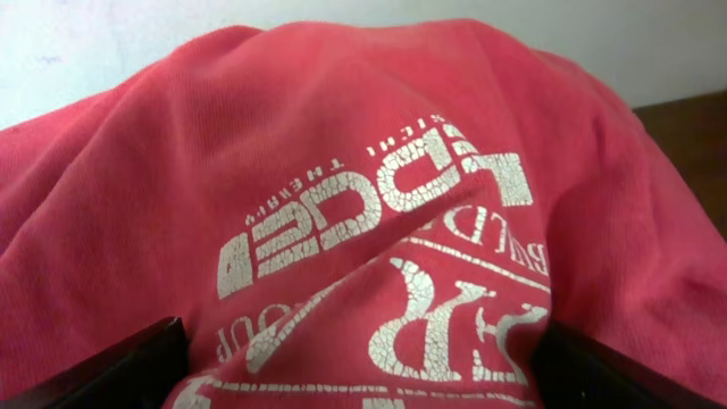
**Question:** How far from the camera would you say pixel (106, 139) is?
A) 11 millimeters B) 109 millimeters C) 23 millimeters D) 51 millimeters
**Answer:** B

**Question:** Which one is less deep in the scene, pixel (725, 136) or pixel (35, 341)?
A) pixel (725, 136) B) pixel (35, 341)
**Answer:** B

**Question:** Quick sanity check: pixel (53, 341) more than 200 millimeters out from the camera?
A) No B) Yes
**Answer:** A

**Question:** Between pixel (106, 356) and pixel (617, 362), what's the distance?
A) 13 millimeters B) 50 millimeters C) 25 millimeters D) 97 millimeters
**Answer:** D

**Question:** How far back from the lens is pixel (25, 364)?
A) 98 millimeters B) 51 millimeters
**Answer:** A

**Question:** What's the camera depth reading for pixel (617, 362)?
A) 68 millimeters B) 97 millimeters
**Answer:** A

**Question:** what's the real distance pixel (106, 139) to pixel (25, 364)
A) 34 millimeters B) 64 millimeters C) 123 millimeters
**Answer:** B

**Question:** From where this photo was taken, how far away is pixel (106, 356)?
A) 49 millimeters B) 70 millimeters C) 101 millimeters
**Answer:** B

